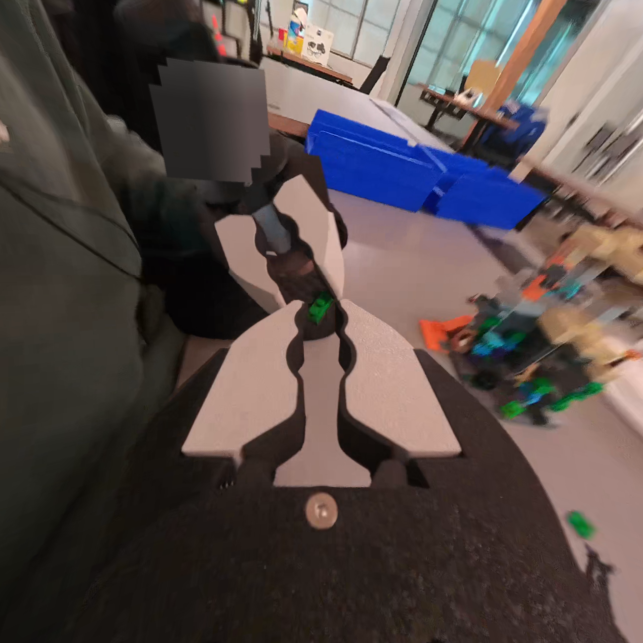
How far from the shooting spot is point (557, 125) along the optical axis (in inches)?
163.49

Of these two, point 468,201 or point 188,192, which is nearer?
point 188,192

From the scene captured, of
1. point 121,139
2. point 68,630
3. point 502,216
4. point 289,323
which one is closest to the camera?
point 68,630

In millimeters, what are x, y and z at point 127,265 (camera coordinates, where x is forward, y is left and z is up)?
(200, 144, 42)

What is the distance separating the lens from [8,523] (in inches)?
4.35

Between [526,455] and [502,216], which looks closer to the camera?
[526,455]

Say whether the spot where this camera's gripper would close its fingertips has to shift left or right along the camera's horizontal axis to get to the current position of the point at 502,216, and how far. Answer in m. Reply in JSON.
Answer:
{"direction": "right", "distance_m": 0.472}

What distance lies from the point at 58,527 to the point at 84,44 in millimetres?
1302

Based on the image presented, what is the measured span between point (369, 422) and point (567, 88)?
6.494m

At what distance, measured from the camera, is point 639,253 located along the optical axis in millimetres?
236

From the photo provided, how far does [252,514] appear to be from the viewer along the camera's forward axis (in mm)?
49

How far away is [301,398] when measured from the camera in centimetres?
7.7

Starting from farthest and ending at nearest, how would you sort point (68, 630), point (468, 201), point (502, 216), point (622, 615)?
point (502, 216) → point (468, 201) → point (622, 615) → point (68, 630)

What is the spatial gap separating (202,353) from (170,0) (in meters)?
0.217

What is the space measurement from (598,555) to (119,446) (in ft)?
1.197

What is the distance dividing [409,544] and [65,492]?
0.171 meters

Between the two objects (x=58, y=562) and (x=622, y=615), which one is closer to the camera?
(x=58, y=562)

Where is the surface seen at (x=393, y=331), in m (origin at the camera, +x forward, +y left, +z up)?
(0.104, -0.028, -0.004)

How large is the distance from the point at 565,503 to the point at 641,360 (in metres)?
0.387

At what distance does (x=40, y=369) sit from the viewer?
0.432ft

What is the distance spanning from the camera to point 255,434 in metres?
0.067

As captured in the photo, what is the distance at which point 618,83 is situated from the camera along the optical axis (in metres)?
3.481

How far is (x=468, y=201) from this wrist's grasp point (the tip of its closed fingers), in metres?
0.671

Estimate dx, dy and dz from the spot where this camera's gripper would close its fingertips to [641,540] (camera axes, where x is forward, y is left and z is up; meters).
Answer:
(0.090, -0.277, -0.199)

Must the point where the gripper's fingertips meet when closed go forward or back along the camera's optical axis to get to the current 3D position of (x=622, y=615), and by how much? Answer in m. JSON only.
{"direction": "forward", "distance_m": 0.048}

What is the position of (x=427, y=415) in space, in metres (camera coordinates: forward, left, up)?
(0.072, -0.028, -0.025)

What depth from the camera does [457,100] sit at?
2669 mm
